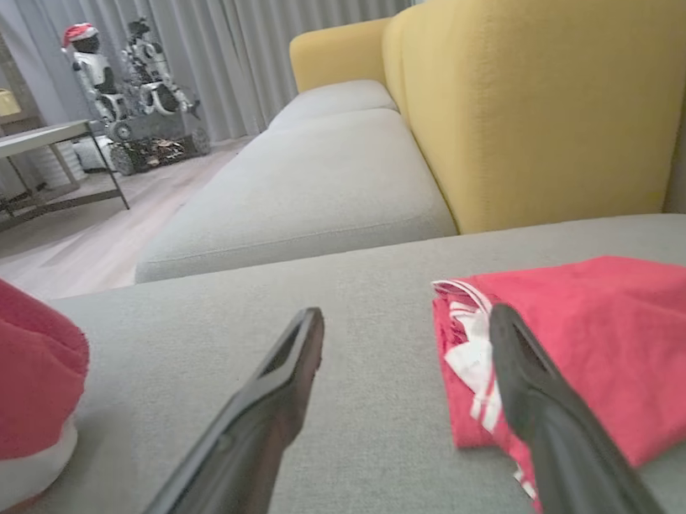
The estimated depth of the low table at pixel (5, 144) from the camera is 205 cm.
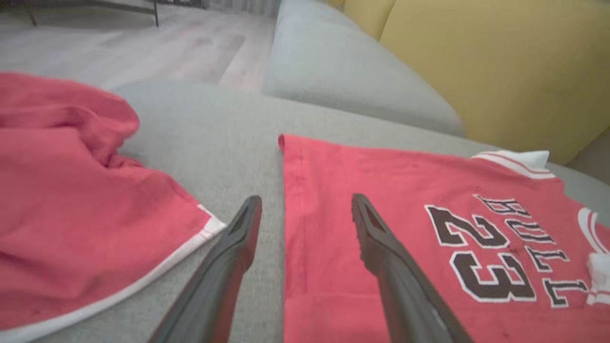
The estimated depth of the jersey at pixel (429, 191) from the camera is 25 cm.
